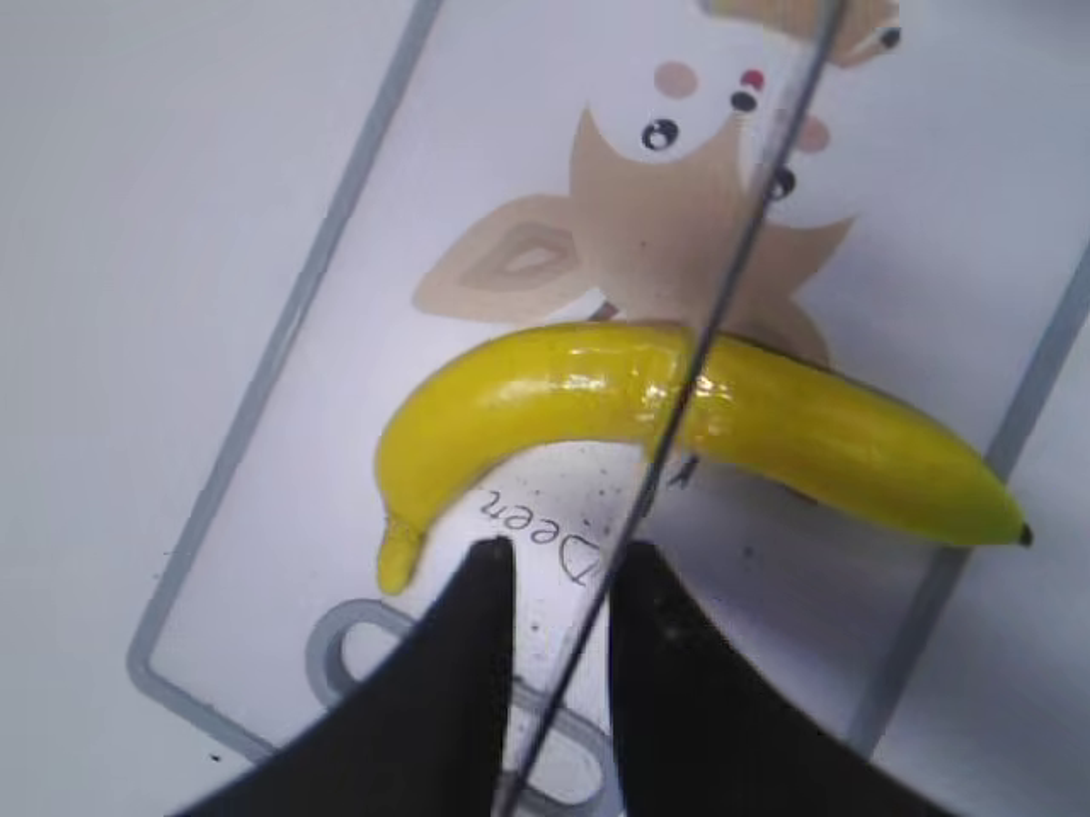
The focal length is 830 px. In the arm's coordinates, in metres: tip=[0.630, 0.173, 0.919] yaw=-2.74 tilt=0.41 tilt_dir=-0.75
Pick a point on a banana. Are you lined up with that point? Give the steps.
Banana: pixel (750, 405)
Spot straight below the gripper: (633, 482)
Error right in the image ≈ 0.033 m
Error up in the image ≈ 0.025 m
Image right, in the arm's axes = (cos(yaw), sin(yaw)) = (cos(-2.74), sin(-2.74)) = (-0.920, -0.391)
Image up, in the arm's axes = (-sin(yaw), cos(yaw)) = (0.391, -0.920)
Move = error right × image right + error up × image up = 0.033 × (-0.920, -0.391) + 0.025 × (0.391, -0.920) = (-0.021, -0.036) m
New position = tip + move = (0.630, 0.173) + (-0.021, -0.036) = (0.609, 0.137) m
Distance to move = √((-0.021)² + (-0.036)²) = 0.042 m
Lined up (within 0.02 m)? 0.042 ≥ 0.02, so no
